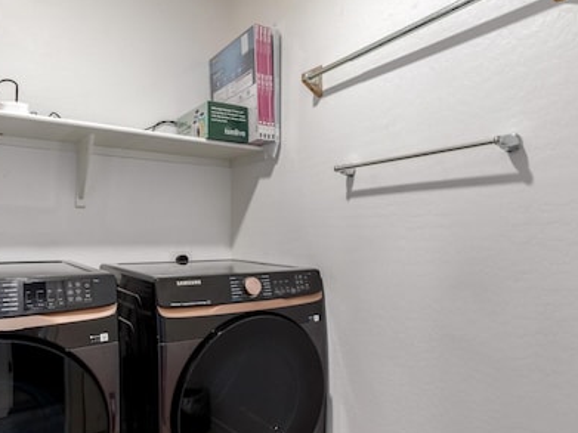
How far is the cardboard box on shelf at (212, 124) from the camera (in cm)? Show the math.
Endpoints: (176, 121), (248, 131)
True span ≈ 32.1 cm
Apparent span = √((248 - 176)² + (131 - 121)²) = 73 px
Focal length ≈ 430 px
Distance from the camera = focal length × true span / apparent span = 430 × 32.1 / 73 = 189.1 cm
